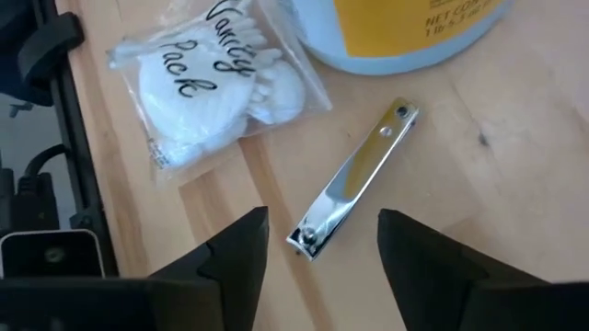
The hand-frame displacement from the fingertips to the silvery nail clipper is 0.6 inches to the right, 0.0 inches up and 0.8 inches forward.
